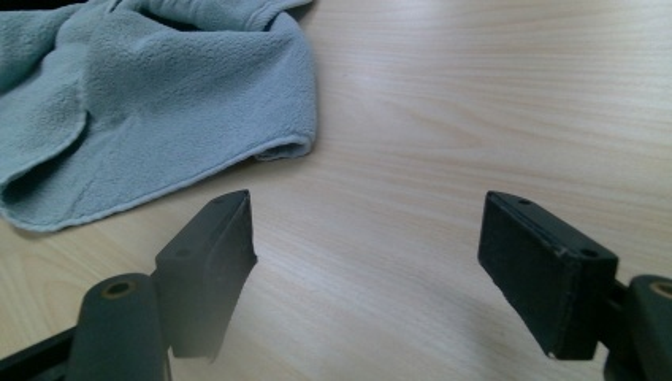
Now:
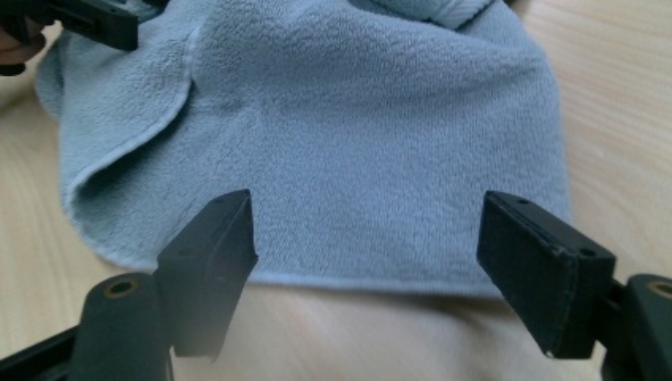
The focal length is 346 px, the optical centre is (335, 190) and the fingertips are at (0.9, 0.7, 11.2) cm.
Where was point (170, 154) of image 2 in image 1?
[75, 161]
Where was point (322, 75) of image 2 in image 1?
[170, 78]
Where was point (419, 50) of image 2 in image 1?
[220, 45]
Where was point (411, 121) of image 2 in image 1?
[233, 90]
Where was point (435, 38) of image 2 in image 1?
[228, 36]
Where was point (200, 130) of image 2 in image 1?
[97, 141]
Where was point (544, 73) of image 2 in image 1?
[297, 39]
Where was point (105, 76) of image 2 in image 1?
[15, 122]
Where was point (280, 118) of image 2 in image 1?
[153, 116]
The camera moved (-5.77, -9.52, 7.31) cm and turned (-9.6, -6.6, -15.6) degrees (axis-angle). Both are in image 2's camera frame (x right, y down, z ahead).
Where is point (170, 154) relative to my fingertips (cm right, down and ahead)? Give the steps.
In image 1: (75, 161)
Lens distortion: small
Corrected for the turn = (75, 161) rotated by (9.6, 6.6, 15.6) degrees = (147, 44)
Shift in y = 44 - 154 = -110 px
Pixels from centre = 44 - 190 = -146 px
Depth = (focal length * move down - pixels from centre * move ahead) / shift = (346 * (-9.52) - (-146) * 7.31) / (-110) = (-3293.92 - (-1067.26)) / (-110) = -2226.66 / (-110) = 20.2 cm
Right of the camera = (x - centre x) * depth / focal length = (170 - 335) * 20.2 / 346 = -9.6 cm
Down from the camera = (y - centre y) * depth / focal length = (154 - 190) * 20.2 / 346 = -2.1 cm
From the fingertips = (right, down, depth) - fingertips = (-9.6, -2.1, 20.2) - (0.9, 0.7, 11.2) = (-10.5, -2.8, 9.0) cm
If I closed now, would that point be between the fingertips? no
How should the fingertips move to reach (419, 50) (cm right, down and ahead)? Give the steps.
In image 1: (220, 45)
Lens distortion: small
Corrected for the turn = (220, 45) rotated by (9.6, 6.6, 15.6) degrees = (307, -47)
Shift in x = 307 - 419 = -112 px
Pixels from centre = 307 - 335 = -28 px
Depth = (focal length * move right - pixels from centre * move ahead) / shift = (346 * (-5.77) - (-28) * 7.31) / (-112) = (-1996.42 - (-204.68)) / (-112) = -1791.74 / (-112) = 16.0 cm
Right of the camera = (x - centre x) * depth / focal length = (419 - 335) * 16.0 / 346 = 3.9 cm
Down from the camera = (y - centre y) * depth / focal length = (50 - 190) * 16.0 / 346 = -6.5 cm
From the fingertips = (right, down, depth) - fingertips = (3.9, -6.5, 16.0) - (0.9, 0.7, 11.2) = (3.0, -7.2, 4.8) cm
If I closed now, would that point be between the fingertips? no
